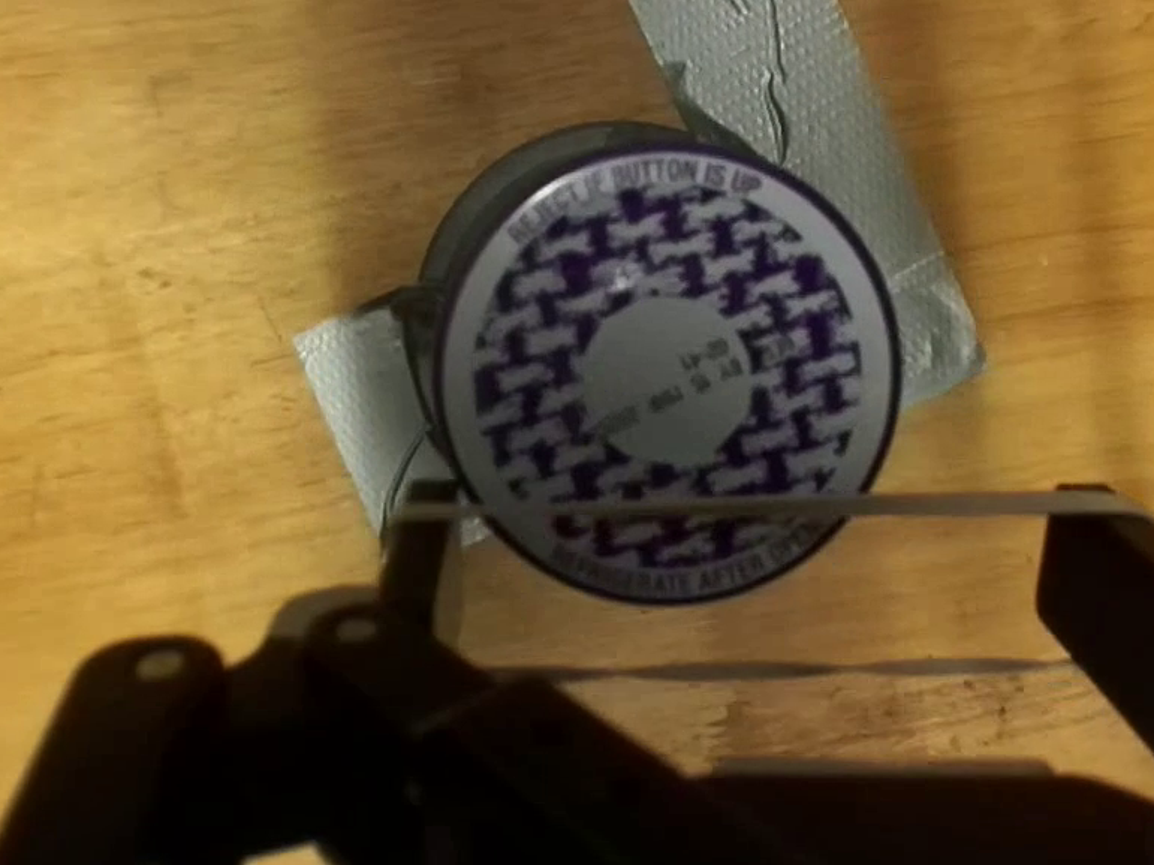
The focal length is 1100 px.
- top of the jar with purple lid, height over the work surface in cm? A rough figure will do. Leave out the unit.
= 14
